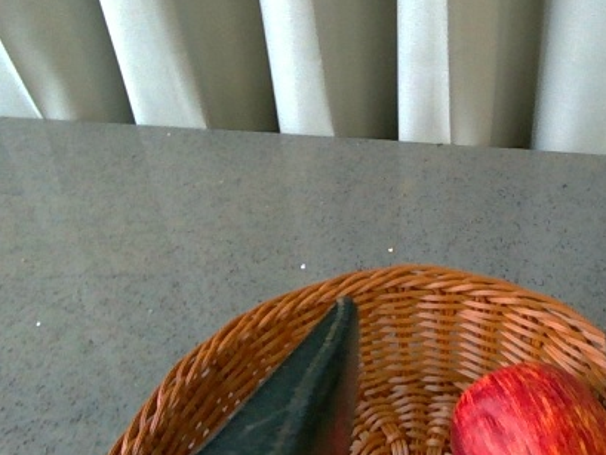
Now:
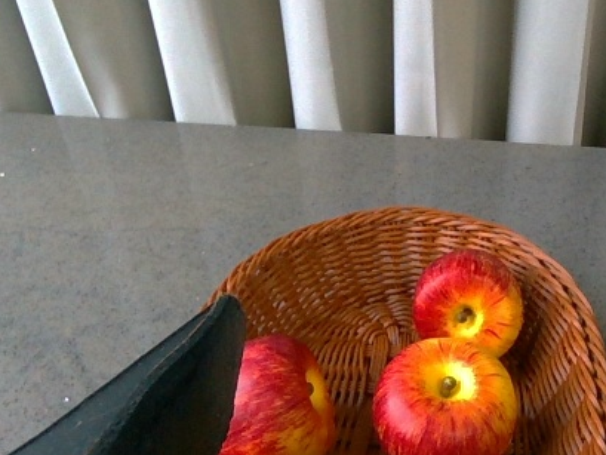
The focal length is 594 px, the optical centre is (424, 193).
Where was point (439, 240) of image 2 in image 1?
[462, 314]
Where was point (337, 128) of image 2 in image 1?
[328, 130]
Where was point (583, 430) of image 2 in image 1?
out of view
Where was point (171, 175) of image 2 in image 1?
[120, 197]
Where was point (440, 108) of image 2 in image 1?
[454, 109]
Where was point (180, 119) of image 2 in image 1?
[139, 120]
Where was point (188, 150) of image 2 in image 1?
[146, 162]
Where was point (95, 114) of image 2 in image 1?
[37, 115]
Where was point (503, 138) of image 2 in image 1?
[530, 144]
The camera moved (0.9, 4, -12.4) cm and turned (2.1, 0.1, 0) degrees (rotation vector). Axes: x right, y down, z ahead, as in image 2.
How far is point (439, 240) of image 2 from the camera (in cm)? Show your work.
Match in image 1: (462, 314)
Lens distortion: small
Without the rotation = (462, 314) rotated by (-2.1, -0.1, 0) degrees = (461, 337)
Disparity in y = 337 - 240 = 97 px
Pixels from centre = 337 - 193 = 144 px
Depth = (focal length · move down - pixels from centre · move ahead) / disparity = (594 · 4 - 144 · (-12.4)) / 97 = (2376 - (-1785.6)) / 97 = 4161.6 / 97 = 42.9 cm
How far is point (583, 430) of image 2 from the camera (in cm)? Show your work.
Match in image 1: out of view, so can't triangulate
Estimated depth ≈ 28.8 cm
